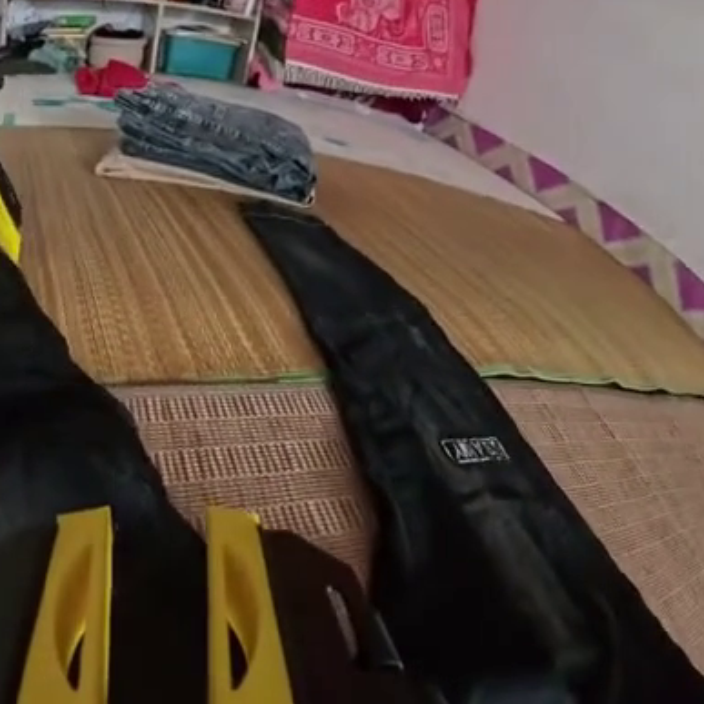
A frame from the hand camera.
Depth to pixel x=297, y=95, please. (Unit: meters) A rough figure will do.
Approx. 2.72 meters.

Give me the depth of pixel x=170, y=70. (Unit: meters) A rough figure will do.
Approx. 2.64 meters.

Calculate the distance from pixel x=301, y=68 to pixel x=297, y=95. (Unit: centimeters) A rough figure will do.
Approx. 18 centimeters.

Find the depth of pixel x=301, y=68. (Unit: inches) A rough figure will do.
Approx. 101 inches.

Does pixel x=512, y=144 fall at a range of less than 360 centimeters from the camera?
Yes.

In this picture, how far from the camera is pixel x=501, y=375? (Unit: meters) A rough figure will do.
Approx. 0.90 meters.

